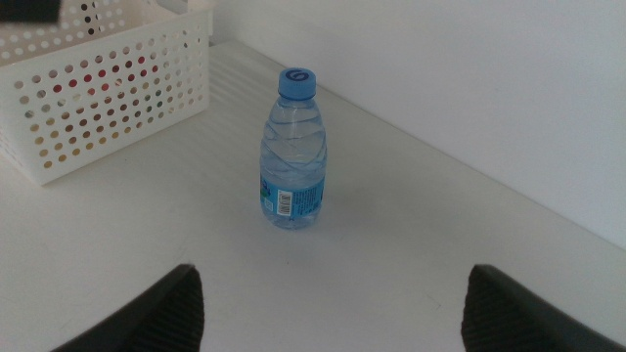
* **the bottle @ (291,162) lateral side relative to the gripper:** left
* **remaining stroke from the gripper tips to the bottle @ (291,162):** 0.283 m
